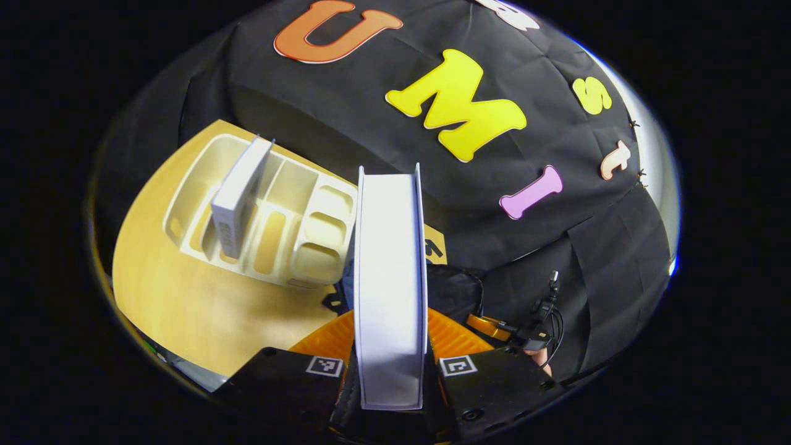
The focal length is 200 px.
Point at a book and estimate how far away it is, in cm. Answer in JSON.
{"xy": [390, 277], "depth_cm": 10.6}
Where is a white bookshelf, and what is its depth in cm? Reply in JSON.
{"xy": [308, 237], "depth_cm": 34.0}
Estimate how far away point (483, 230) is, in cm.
83.5
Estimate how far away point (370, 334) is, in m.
0.09
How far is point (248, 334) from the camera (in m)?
0.27
